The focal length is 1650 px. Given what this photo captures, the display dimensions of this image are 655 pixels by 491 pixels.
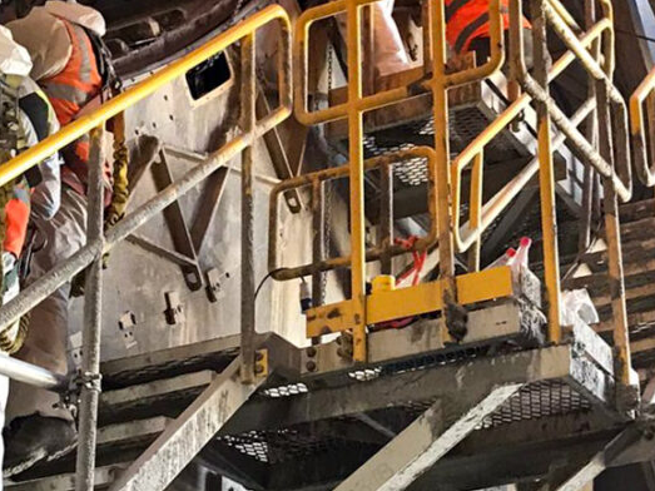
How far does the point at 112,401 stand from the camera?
18.4 feet

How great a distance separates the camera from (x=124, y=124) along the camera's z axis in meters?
6.52

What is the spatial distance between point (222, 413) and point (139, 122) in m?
2.02

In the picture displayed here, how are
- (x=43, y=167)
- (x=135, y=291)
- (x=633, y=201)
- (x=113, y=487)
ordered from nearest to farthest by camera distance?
(x=113, y=487) → (x=43, y=167) → (x=135, y=291) → (x=633, y=201)

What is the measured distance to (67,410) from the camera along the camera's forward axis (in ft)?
18.2

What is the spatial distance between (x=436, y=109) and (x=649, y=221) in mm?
3167

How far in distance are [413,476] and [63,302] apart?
4.57ft

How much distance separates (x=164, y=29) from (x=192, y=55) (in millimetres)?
2078

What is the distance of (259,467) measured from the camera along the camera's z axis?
682cm

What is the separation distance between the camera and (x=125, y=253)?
662cm

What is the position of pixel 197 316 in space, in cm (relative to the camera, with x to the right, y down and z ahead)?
(-55, 30, 702)

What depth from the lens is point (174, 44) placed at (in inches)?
287

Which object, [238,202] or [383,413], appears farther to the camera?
[238,202]

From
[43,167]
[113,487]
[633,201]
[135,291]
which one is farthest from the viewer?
[633,201]

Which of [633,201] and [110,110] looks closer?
[110,110]

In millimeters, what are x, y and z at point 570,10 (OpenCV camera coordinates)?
(1583, -1531, 10802)

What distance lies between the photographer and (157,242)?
6.84 meters

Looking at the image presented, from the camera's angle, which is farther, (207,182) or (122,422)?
(207,182)

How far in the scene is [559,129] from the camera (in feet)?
20.0

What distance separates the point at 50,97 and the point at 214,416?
153 centimetres

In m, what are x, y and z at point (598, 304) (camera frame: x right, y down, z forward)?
(1.23, 0.27, 7.57)

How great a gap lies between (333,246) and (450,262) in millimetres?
2811

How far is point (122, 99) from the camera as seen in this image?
4.90m
